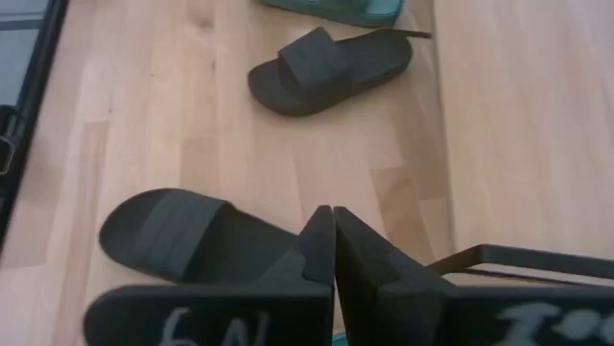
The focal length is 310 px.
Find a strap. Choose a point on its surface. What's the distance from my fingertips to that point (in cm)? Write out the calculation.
Where the fingertips would meet: pixel (335, 225), depth ≈ 10.9 cm
Strap: pixel (176, 225), depth ≈ 30.0 cm
Forward = object depth - fingertip depth = 30.0 - 10.9 = 19.1 cm
Right of the fingertips ≈ -13.5 cm
Down from the fingertips ≈ 3.2 cm
Distance = sqrt(forward^2 + right^2 + down^2) = sqrt(19.1^2 + (-13.5)^2 + 3.2^2) = 23.6 cm
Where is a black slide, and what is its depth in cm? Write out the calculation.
Position in the image: (324, 70)
Opposite edges: (326, 32), (354, 94)
Size in the image = sqrt((354 - 326)^2 + (94 - 32)^2) = 68 px
True size ≈ 8.8 cm
Depth = focal length * true size / size in the image = 310 * 8.8 / 68 = 40.1 cm
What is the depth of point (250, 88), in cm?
41.8
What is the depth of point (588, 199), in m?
0.23
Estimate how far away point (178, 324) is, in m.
0.04
